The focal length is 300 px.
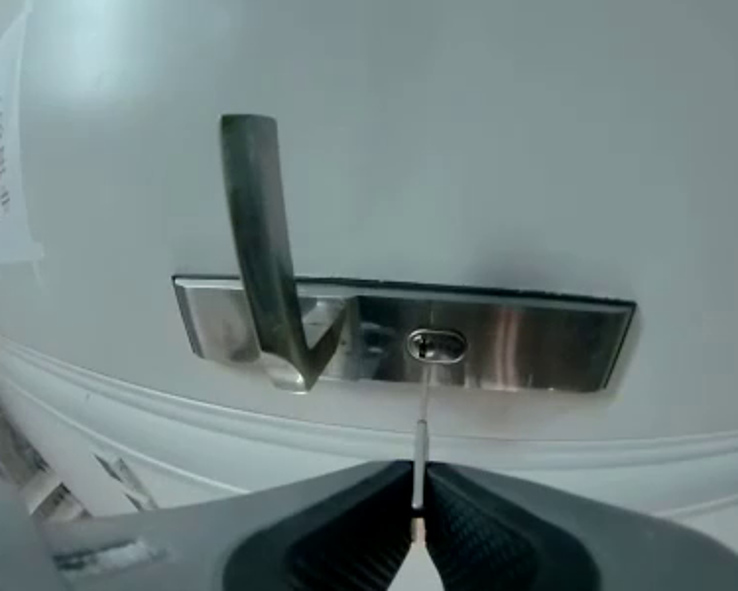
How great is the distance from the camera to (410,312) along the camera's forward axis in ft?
0.530

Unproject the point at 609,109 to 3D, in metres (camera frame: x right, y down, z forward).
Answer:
(0.111, -0.093, 0.102)

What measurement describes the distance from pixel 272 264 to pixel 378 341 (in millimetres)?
80

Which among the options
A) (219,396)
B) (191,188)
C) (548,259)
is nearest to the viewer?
(548,259)

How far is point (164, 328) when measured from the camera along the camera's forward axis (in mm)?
230

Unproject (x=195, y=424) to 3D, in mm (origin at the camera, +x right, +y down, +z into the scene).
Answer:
(-173, 122, 265)

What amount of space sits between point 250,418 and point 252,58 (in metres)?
0.259

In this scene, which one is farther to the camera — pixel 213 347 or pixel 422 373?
pixel 213 347

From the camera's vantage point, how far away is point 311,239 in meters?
0.167

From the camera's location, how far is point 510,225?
138 millimetres

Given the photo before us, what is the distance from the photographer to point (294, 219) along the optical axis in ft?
0.544

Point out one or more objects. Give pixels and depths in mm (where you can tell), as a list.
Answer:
- key (422, 444)
- door lock (548, 343): 149 mm

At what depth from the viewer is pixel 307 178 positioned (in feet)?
0.508

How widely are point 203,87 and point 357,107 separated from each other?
97 millimetres

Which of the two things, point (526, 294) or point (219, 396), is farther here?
point (219, 396)

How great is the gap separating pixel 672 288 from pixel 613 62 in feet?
0.428

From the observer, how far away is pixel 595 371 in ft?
0.487

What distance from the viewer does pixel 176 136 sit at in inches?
6.49
